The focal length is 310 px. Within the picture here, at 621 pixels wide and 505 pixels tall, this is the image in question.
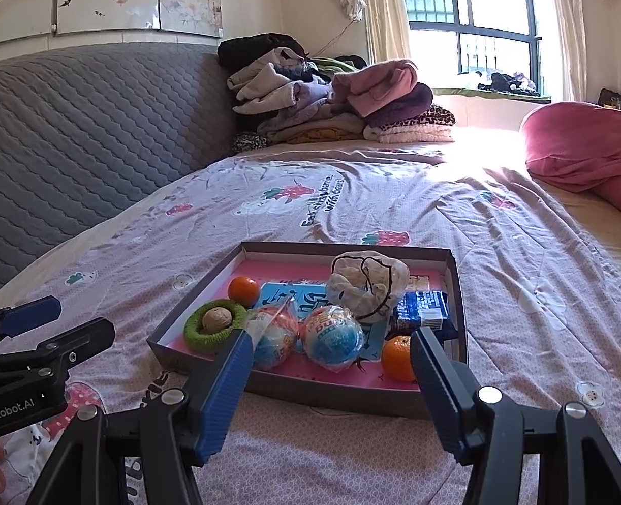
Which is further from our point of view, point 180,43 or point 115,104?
point 180,43

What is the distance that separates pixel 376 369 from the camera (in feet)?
0.850

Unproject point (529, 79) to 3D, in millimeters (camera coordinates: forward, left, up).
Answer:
(2353, -2318, 1885)

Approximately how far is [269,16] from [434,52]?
5.738ft

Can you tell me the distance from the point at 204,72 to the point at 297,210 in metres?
1.064

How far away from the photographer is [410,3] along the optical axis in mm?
2444

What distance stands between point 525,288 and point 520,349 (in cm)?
10.6

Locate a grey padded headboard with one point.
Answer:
[57,141]

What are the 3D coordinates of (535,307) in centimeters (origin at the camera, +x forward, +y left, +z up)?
(27.3, -24.5, -6.1)

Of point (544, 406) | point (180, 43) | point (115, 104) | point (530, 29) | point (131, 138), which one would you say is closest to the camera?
point (544, 406)

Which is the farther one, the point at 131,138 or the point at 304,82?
the point at 304,82

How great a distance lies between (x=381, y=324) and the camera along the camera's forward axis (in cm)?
29.7

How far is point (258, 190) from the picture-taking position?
72.7 cm

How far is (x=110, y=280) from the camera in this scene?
1.479 feet

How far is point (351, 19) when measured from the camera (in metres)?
2.135

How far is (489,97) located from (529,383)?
2867 millimetres

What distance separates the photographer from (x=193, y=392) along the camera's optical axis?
7.9 cm

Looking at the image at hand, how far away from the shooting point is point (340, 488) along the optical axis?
16.6cm
